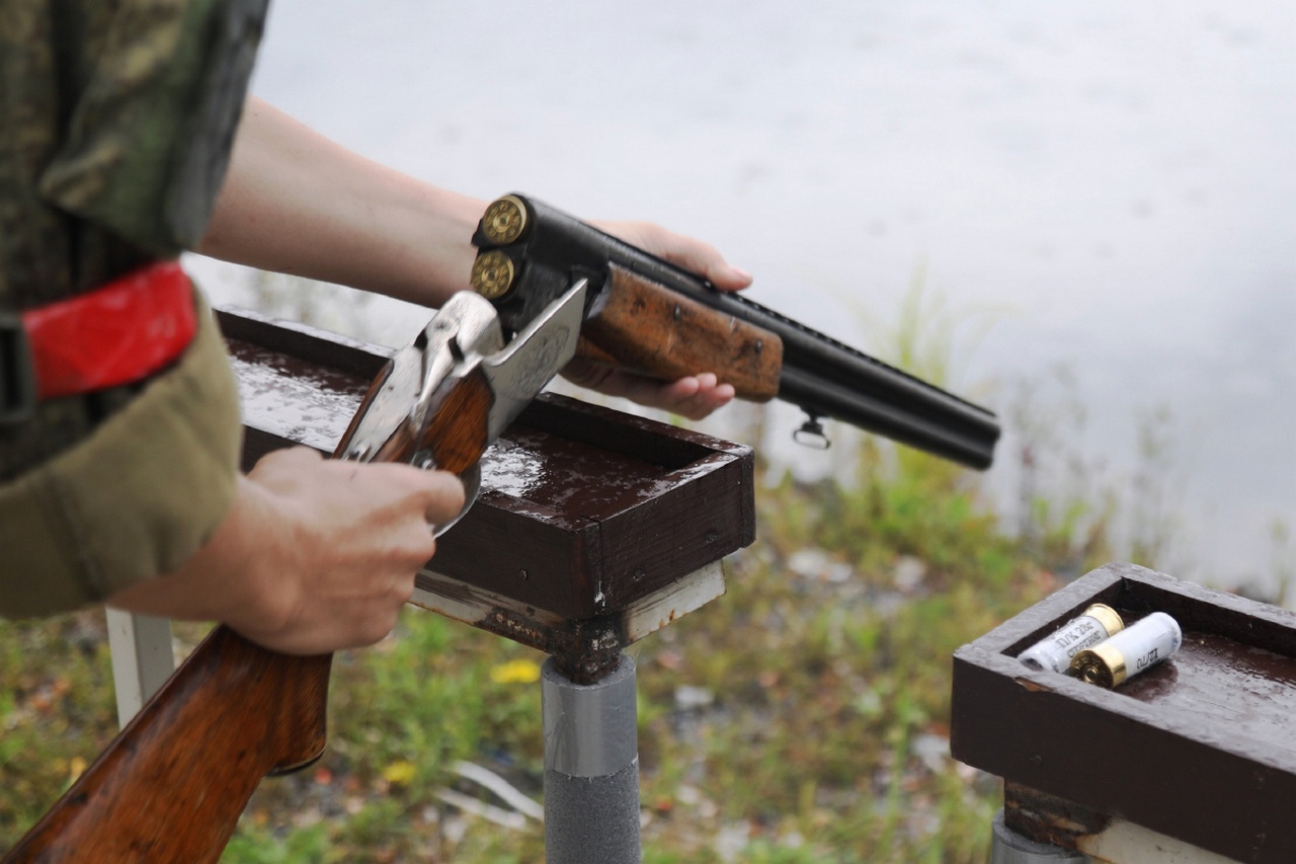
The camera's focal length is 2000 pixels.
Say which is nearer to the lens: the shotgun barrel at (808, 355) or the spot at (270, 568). The spot at (270, 568)
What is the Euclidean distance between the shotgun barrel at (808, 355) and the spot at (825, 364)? 0.03 meters
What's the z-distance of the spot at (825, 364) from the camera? 1.76 meters
